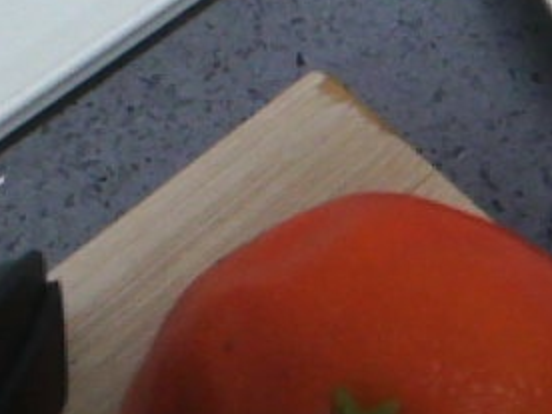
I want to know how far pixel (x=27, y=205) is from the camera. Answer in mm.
204 mm.
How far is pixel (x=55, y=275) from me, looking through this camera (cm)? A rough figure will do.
18 cm.
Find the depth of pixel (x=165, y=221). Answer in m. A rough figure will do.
0.18 m.
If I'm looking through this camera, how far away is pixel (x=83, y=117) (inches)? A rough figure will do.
8 in.
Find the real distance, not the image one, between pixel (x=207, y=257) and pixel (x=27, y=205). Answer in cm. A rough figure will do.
5 cm.
